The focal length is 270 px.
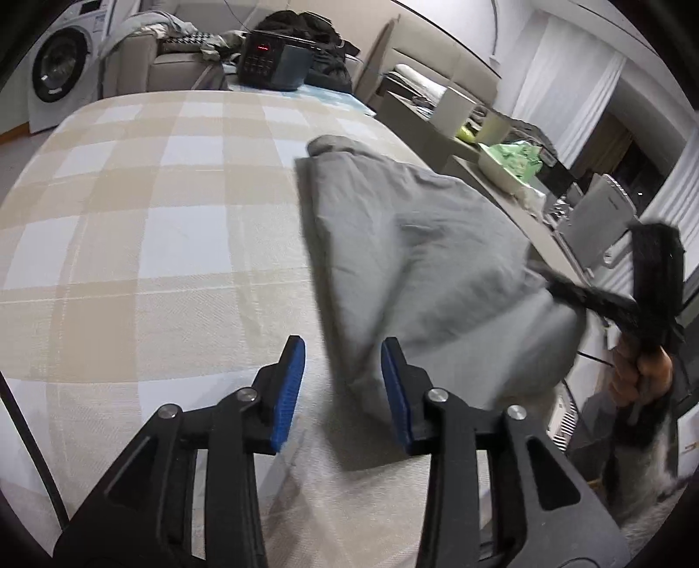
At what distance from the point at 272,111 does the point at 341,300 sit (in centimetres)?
44.2

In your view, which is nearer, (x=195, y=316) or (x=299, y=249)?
(x=195, y=316)

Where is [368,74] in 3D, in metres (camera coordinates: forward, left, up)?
(2.352, -0.282, 2.240)

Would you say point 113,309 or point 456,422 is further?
point 113,309

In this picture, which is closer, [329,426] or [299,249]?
[329,426]

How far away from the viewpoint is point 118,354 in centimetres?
12.3

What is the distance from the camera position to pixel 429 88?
2.096 meters

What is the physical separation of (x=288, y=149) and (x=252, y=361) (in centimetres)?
31.1

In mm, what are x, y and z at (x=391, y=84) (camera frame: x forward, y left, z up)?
(2233, -503, 2004)

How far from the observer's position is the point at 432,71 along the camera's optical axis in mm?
2441

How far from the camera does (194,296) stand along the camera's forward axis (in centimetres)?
17.3

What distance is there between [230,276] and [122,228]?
0.117 metres

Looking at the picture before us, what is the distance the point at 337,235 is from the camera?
0.237m

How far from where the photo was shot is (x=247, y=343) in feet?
0.556

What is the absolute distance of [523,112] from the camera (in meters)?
2.846

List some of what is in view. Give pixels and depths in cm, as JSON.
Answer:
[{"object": "checked bedcover", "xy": [131, 271], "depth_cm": 16.0}]

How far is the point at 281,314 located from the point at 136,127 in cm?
38.1

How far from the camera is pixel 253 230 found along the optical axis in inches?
9.23
